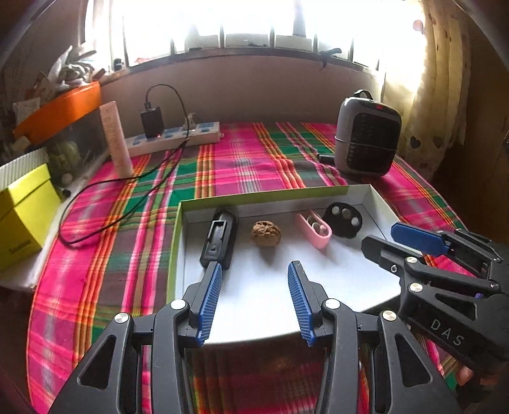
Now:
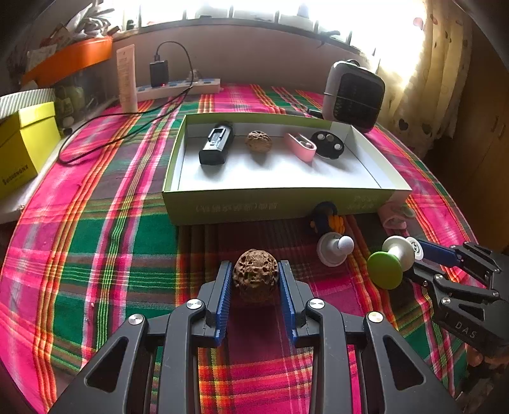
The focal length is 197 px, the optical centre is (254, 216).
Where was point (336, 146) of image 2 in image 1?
[353, 222]
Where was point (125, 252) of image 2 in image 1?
[145, 370]
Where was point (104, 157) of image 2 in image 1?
[104, 245]
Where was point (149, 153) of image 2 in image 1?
[148, 247]
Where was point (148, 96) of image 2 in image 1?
[144, 150]
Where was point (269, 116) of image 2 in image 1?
[276, 192]
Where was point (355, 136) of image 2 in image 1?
[374, 197]
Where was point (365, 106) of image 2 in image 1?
[382, 149]
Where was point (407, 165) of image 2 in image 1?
[426, 208]
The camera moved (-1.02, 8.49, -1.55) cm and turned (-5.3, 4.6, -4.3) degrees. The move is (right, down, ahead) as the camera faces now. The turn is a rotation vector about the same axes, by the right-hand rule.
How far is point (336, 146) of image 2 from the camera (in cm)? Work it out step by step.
Same point in image 1: (353, 222)
Lens distortion: too large to triangulate
Depth by eye ≈ 22.8 cm
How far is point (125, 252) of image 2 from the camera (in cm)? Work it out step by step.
Same point in image 1: (145, 370)
Lens distortion: too large to triangulate
Depth by eye ≈ 12.6 cm
